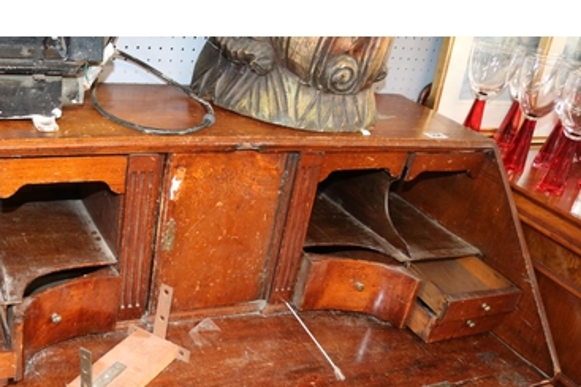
Need depth of the black wire at [168, 81] from the camera. Give it in meters. Roughly is fine. Number only.

1.8

